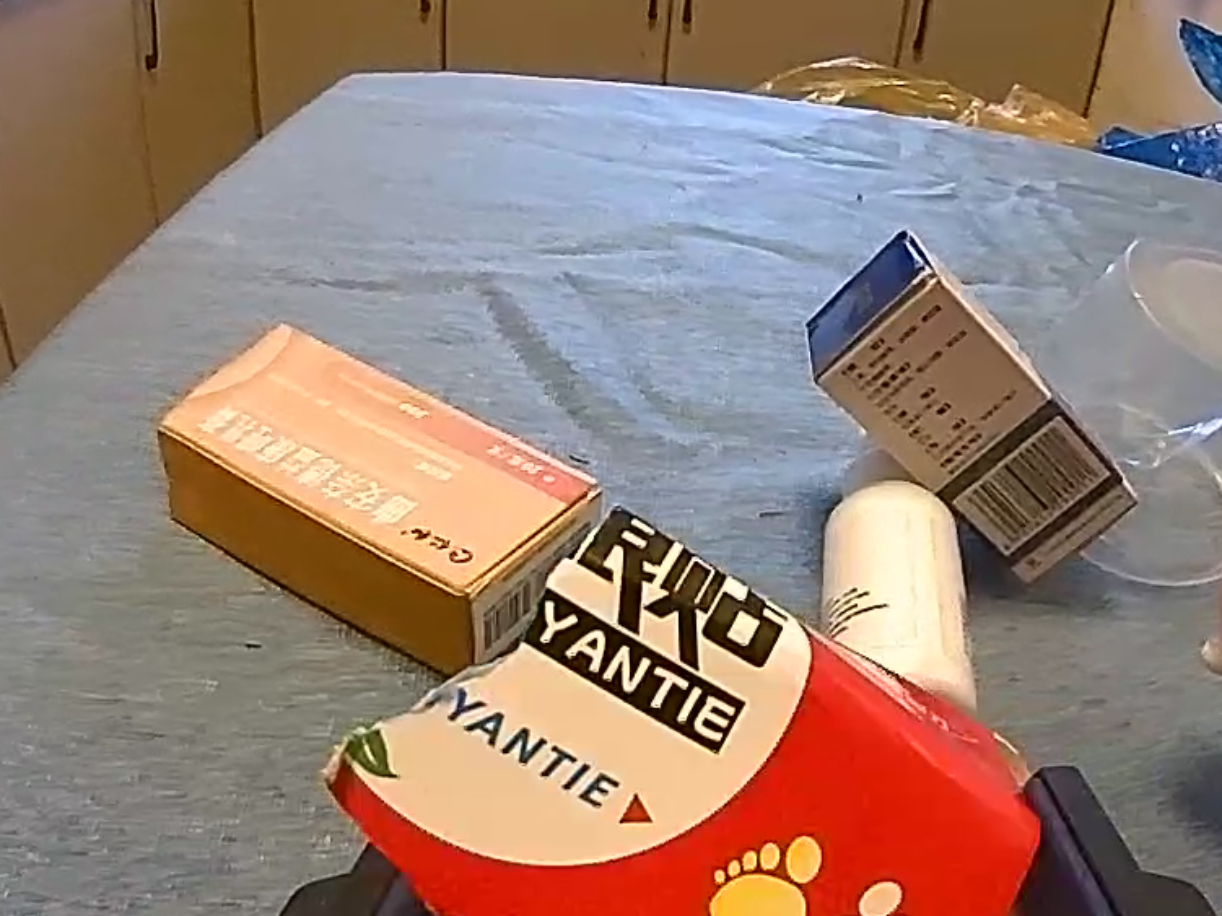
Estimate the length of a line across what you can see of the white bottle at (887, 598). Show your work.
True size ≈ 2.9 cm
Opposite edges: (818, 607), (966, 590)
Size in the image = sqrt((966 - 818)^2 + (607 - 590)^2) = 149 px
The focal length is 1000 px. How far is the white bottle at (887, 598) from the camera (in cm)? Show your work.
Distance = focal length * true size / size in the image = 1000 * 2.9 / 149 = 19.5 cm
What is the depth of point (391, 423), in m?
0.21
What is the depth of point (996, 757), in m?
0.12
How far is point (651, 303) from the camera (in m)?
0.33
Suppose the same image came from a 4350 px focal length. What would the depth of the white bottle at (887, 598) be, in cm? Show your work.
Distance = focal length * true size / size in the image = 4350 * 2.9 / 149 = 84.7 cm
